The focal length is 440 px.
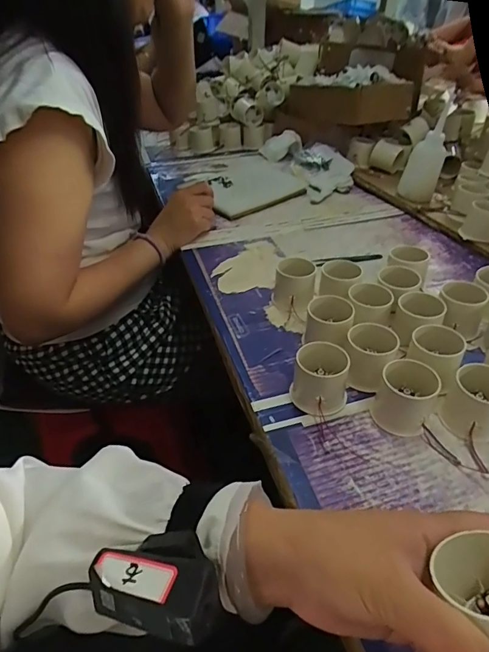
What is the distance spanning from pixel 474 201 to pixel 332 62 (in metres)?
0.526

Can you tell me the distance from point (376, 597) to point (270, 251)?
537 millimetres

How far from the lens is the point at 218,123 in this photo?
103.1cm

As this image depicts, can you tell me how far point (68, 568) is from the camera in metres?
0.258

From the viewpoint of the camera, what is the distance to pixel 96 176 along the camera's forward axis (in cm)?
54.9

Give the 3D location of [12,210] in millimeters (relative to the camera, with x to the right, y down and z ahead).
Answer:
(-259, -129, 489)

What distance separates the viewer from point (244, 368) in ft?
1.578

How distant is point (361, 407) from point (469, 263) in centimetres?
35.7

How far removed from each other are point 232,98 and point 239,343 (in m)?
0.747

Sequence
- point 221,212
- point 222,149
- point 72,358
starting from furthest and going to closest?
point 222,149 > point 221,212 > point 72,358

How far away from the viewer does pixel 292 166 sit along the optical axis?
937 mm

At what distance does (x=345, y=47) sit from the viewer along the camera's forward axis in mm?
986

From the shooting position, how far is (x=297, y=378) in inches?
17.78

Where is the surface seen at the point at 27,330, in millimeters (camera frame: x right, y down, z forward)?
(-261, 5, 528)

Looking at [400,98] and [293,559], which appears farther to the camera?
[400,98]

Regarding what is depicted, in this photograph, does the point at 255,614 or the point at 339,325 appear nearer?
the point at 255,614

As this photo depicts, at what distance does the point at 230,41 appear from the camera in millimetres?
1837

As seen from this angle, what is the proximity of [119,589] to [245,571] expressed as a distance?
2.63 inches

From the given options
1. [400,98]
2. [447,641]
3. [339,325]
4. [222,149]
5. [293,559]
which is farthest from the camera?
[222,149]

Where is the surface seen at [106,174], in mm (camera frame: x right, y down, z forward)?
(-173, -189, 548)

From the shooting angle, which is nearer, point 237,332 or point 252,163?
point 237,332

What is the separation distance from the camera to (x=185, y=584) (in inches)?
8.44

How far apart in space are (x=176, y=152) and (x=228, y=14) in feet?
3.847
